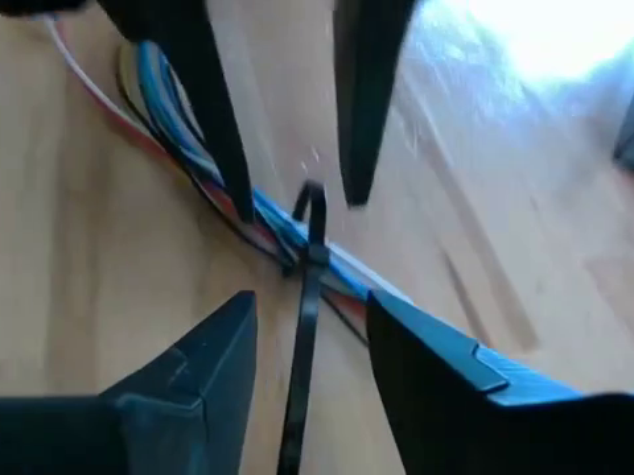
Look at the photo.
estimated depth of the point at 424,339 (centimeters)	7.8
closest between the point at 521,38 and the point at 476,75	point at 476,75
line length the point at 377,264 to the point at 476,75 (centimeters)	16.5
